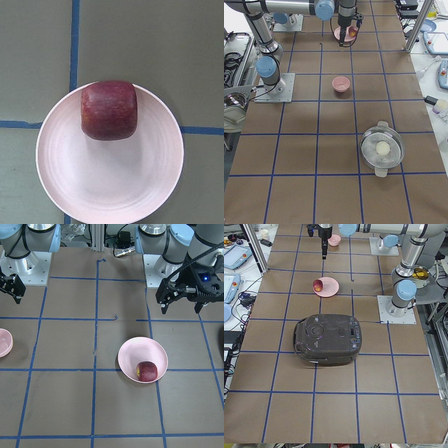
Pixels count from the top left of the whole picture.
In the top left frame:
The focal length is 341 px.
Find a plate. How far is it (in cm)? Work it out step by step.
Location: (108, 185)
Edge pixels: (36, 155), (183, 155)
Apparent span = 183 − 36 = 147 px
Physical span ≈ 19.5 cm
Distance from the camera = focal length × physical span ÷ apparent span = 341 × 19.5 ÷ 147 = 45.2 cm
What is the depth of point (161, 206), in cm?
49.3
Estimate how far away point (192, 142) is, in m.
0.476
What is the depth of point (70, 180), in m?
0.477
